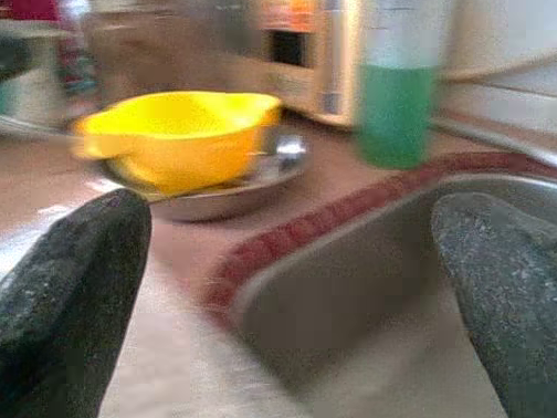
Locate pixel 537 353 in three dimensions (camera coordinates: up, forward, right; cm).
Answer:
(-2.1, 6.9, 3.9)

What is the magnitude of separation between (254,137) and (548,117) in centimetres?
29.5

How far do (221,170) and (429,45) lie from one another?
0.597 feet

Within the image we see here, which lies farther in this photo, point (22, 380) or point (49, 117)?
point (49, 117)

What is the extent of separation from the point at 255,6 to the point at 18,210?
272 mm

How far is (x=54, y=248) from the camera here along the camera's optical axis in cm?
6.7

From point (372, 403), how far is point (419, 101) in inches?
9.32

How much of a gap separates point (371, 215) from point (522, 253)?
0.874 ft

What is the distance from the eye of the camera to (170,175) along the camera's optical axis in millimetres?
283

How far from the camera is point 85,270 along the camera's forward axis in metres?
0.07

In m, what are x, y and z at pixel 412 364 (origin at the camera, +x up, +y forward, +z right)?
(-0.130, 0.386, 0.112)

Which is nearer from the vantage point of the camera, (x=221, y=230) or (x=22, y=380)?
(x=22, y=380)

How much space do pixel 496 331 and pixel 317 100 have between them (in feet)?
1.10

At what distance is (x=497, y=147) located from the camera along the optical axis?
402mm

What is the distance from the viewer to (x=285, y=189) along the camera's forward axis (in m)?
0.33

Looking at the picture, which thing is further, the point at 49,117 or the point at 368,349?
the point at 49,117

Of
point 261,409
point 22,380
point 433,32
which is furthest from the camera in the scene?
point 433,32

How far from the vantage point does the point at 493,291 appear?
79mm

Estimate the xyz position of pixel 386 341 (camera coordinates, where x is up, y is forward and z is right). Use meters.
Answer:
(-0.112, 0.389, 0.091)

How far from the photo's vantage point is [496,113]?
45.5cm

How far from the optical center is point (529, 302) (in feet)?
0.23

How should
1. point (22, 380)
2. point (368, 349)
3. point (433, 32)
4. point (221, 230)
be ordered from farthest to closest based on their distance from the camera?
1. point (368, 349)
2. point (433, 32)
3. point (221, 230)
4. point (22, 380)

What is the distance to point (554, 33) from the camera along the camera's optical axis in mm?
398
